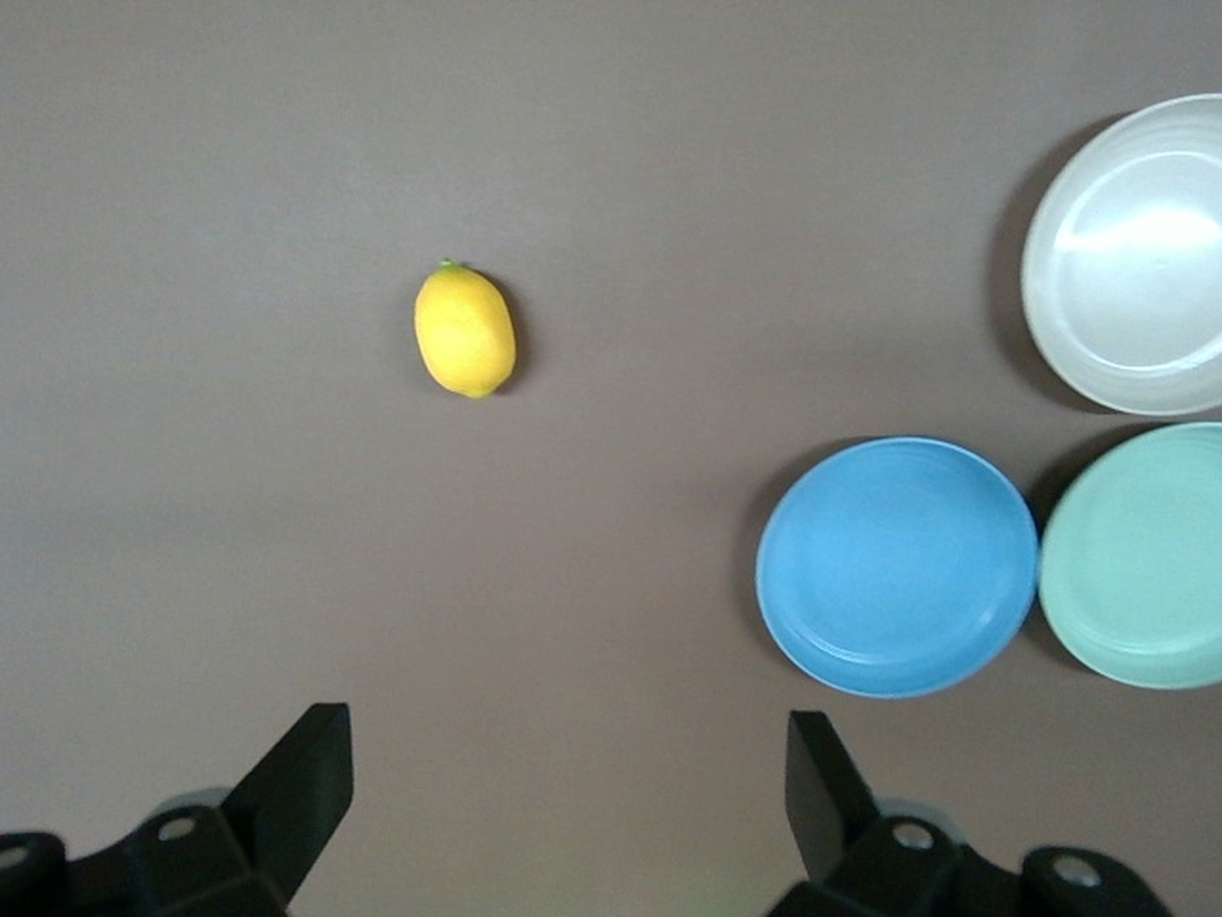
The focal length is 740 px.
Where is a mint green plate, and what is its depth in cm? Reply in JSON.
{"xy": [1146, 554], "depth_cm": 53.7}
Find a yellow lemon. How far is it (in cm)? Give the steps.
Pixel: (464, 333)
Edge pixels: (453, 263), (476, 398)
Size in the image = √((476 − 453)² + (398 − 263)²) = 137 px
Physical size ≈ 9.0 cm
Distance from the camera = focal length × physical size / size in the image = 740 × 9.0 / 137 = 48.6 cm
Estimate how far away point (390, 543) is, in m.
0.56
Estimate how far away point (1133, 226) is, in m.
0.48
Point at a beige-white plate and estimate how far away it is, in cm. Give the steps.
Pixel: (1131, 256)
Edge pixels: (1120, 121), (1120, 411)
Size in the image = 411 − 121 = 290 px
Physical size ≈ 18.7 cm
Distance from the camera = focal length × physical size / size in the image = 740 × 18.7 / 290 = 47.7 cm
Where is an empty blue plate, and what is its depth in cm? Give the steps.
Pixel: (896, 568)
Edge pixels: (755, 568), (1037, 568)
Size in the image = 1037 − 755 = 282 px
Physical size ≈ 20.3 cm
Distance from the camera = focal length × physical size / size in the image = 740 × 20.3 / 282 = 53.3 cm
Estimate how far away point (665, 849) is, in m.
0.62
